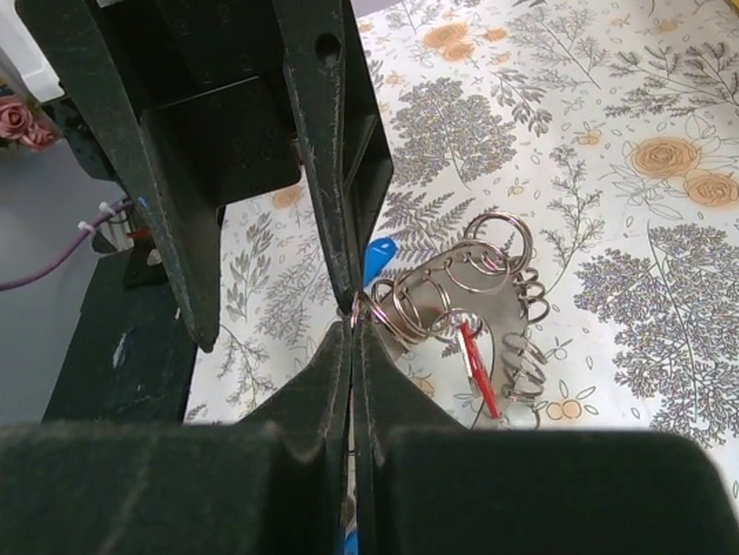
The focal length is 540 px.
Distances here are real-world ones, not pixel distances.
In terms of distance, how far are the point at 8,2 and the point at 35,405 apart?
11.24 inches

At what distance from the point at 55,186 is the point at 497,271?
0.628m

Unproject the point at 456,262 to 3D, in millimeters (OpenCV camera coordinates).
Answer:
(29, -5, 180)

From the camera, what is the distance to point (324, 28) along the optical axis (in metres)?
0.159

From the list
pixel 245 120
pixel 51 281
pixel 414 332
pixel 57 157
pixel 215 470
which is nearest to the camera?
pixel 215 470

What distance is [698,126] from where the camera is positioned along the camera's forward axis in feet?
1.168

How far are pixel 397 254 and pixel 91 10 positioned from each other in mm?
249

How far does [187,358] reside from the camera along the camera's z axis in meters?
0.382

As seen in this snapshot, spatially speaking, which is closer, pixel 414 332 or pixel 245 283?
pixel 414 332

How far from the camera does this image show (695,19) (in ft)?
1.395

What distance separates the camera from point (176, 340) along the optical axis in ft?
1.307

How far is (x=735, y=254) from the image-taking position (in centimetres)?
29.1

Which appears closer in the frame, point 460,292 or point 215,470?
point 215,470

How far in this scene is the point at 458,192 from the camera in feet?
1.288

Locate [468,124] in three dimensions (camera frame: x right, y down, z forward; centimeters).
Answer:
(8.1, -12.5, 43.9)

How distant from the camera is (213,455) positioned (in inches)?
1.28

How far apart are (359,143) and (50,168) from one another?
63.9cm

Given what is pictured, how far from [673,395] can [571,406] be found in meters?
0.046

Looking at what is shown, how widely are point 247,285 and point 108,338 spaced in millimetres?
124

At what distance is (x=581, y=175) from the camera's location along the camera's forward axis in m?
0.364

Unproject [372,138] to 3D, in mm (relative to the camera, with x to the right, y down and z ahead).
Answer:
(1, -53, 207)

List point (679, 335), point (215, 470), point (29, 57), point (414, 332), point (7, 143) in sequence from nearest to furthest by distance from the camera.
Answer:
point (215, 470) → point (414, 332) → point (679, 335) → point (29, 57) → point (7, 143)

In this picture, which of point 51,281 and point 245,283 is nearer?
point 245,283
